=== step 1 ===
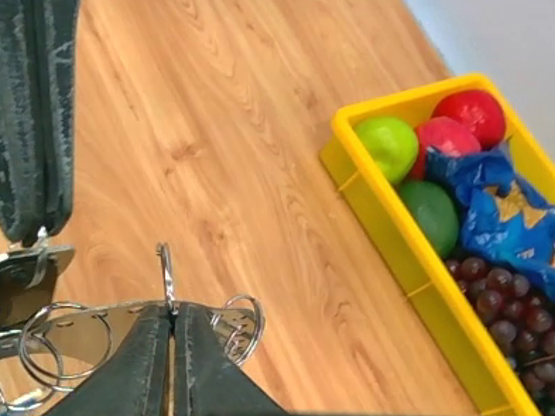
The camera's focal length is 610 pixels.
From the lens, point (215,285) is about 20.6 inches away.
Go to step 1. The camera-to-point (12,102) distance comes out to 4.2 inches.
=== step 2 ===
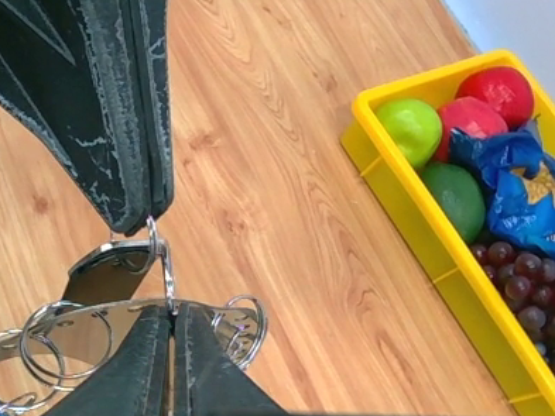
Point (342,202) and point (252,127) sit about 4.5 inches from each other.
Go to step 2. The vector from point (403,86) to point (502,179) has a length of 5.1 inches.
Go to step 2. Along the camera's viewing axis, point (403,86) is 25.0 inches out.
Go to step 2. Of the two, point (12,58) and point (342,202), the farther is point (342,202).
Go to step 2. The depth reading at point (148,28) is 4.7 inches.
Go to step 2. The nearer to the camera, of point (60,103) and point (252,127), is point (60,103).
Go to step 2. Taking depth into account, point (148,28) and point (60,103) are 1.1 inches apart.
